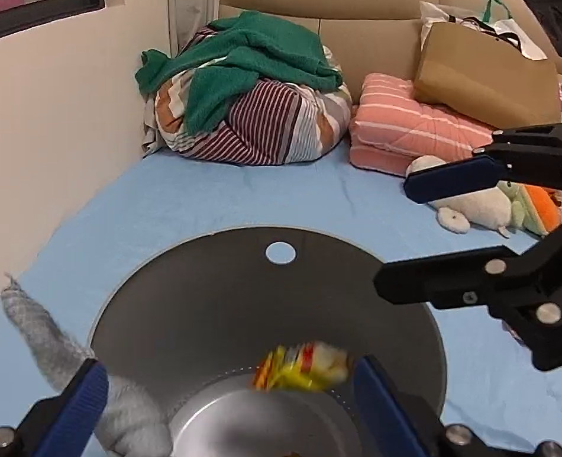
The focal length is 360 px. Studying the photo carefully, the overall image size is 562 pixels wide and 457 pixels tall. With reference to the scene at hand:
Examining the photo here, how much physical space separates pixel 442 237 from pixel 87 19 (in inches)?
39.65

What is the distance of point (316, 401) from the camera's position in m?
0.429

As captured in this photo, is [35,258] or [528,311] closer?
[528,311]

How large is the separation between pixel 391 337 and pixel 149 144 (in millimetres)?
1012

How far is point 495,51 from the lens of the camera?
33.12 inches

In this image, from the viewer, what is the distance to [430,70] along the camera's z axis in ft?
2.760

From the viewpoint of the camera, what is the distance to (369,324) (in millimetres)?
285

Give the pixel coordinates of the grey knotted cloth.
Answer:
(132, 427)

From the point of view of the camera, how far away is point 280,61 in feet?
3.108

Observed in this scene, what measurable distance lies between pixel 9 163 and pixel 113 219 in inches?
11.17

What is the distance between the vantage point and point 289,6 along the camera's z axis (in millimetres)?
1209

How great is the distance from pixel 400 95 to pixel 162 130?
26.58 inches

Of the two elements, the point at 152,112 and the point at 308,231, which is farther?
the point at 152,112

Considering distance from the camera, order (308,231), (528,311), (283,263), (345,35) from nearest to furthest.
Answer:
(528,311), (308,231), (283,263), (345,35)

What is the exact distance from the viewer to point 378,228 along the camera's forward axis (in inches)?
30.32

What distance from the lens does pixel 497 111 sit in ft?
2.585

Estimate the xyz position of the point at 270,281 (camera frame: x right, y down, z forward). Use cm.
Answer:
(-1.0, 4.7, 32.2)

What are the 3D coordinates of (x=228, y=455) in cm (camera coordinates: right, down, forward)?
(-5.6, 27.0, 37.1)
